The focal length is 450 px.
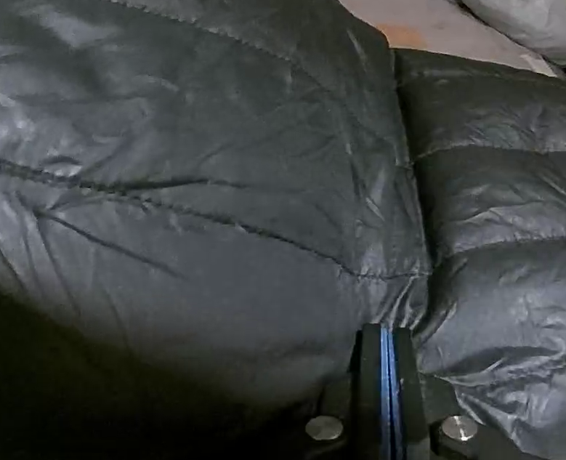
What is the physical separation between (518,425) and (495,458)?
0.155 ft

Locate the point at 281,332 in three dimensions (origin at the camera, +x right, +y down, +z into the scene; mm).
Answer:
(-1, 22, 95)

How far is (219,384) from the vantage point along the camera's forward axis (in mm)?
86

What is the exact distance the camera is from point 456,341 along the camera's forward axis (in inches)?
4.22

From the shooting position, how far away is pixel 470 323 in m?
0.11

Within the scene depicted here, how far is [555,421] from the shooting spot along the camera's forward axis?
99mm

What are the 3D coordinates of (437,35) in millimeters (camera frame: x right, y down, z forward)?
(154, -204, 415)

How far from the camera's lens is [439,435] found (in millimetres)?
71

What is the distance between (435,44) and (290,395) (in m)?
0.40

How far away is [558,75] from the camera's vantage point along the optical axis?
1.902 feet

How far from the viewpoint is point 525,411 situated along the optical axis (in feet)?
0.33

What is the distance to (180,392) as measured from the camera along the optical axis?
0.08 m

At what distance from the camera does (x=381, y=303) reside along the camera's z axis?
0.11 metres

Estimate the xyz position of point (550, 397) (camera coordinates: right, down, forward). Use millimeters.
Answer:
(71, 48, 101)
